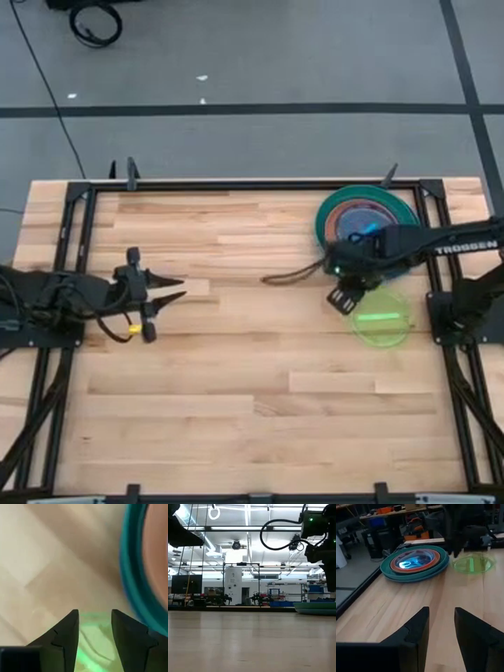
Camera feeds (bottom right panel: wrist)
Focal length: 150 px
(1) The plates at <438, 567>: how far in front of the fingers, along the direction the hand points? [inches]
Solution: Still 16.0 inches.
